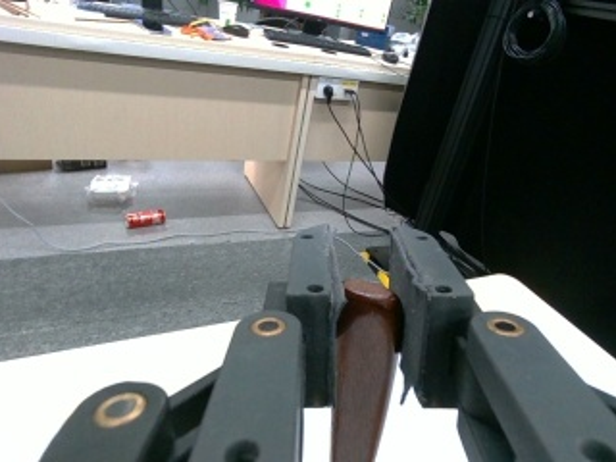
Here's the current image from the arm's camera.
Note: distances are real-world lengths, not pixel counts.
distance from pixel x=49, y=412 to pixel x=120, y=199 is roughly 164 centimetres
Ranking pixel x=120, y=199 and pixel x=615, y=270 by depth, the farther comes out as pixel x=120, y=199.
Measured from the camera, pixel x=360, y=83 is 161 centimetres away.
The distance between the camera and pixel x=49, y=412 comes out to 34 centimetres.
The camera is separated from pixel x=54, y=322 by 124 centimetres.
